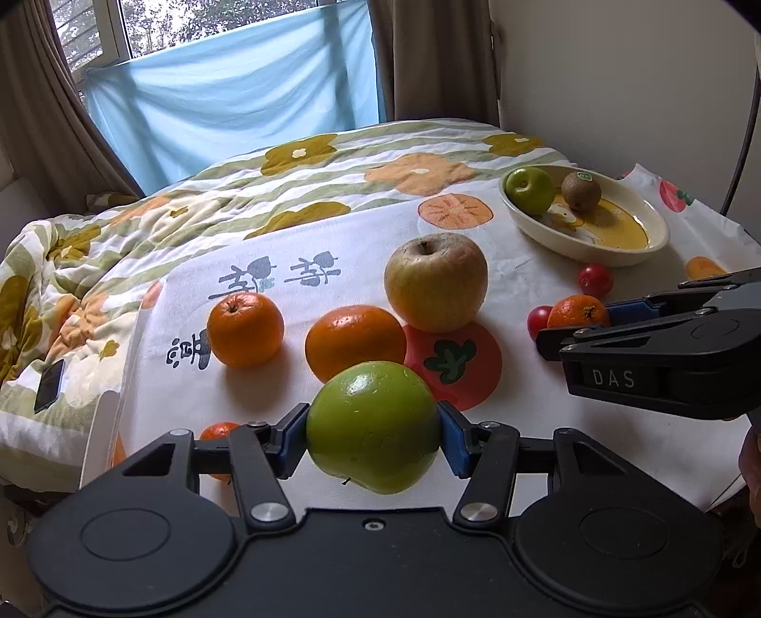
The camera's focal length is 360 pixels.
check: width of the large yellow-brown apple at [437, 275] < 3 cm?
no
How about the green apple at [374, 432], does it exceed 3 cm across?
yes
